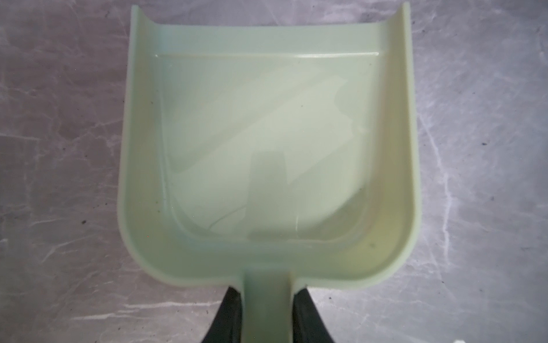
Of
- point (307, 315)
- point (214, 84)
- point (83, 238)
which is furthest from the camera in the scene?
point (83, 238)

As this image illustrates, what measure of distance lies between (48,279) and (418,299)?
0.24 m

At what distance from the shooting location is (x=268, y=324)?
73 mm

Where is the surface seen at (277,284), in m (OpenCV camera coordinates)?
(0.001, 0.040, 0.074)

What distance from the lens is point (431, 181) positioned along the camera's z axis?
4.60 inches

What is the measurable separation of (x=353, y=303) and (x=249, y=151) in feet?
0.36

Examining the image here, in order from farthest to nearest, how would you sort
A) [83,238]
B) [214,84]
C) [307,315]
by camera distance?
[83,238], [214,84], [307,315]

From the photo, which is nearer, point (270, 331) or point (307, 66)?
point (270, 331)

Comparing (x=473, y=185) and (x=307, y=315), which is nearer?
(x=307, y=315)

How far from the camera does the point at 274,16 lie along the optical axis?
0.11 meters

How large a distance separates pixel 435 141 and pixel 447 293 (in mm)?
87

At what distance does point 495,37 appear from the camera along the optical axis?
0.359 feet

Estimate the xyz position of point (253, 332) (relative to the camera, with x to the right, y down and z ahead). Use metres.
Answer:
(-0.008, 0.056, 0.073)

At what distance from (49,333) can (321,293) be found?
0.19 meters

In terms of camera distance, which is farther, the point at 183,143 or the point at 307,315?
the point at 183,143

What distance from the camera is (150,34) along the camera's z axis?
0.317 feet

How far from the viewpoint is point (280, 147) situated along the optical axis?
10.0cm

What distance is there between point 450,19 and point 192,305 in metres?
0.22

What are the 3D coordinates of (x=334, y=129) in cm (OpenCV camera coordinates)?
(3.0, -2.0, 10.0)

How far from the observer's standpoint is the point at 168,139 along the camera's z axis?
3.93 inches

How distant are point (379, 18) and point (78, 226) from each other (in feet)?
0.72

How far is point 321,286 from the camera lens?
0.238 ft

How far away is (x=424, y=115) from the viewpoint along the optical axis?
114 mm
